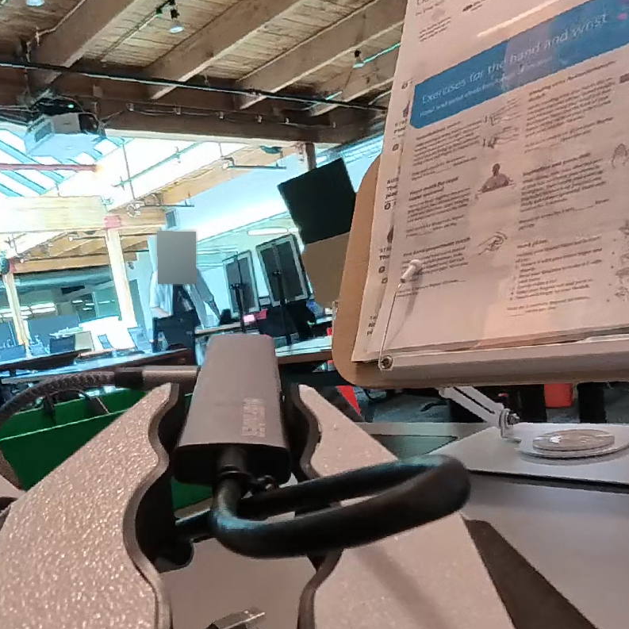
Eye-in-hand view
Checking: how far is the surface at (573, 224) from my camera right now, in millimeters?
499mm
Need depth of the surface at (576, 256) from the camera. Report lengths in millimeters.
486mm
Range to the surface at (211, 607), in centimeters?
34.0cm
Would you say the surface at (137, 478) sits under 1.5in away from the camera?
No
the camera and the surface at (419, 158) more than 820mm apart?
No
